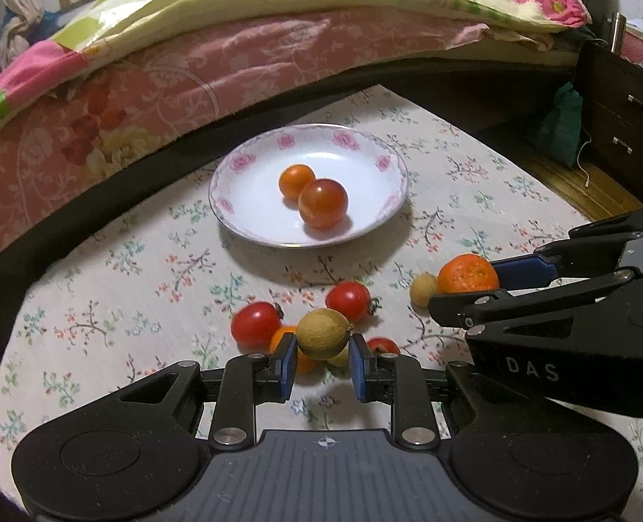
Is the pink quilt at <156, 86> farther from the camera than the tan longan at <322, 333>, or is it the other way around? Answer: Looks like the pink quilt.
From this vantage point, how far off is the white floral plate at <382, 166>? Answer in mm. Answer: The camera is 304 millimetres from the white floral plate at <382, 166>.
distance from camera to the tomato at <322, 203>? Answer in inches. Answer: Its depth is about 9.7 inches.
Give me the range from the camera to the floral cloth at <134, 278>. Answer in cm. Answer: About 25.6 centimetres from the camera.
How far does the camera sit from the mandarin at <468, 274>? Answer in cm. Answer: Looks like 15.7 centimetres.
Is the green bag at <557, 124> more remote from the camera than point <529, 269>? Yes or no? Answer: yes
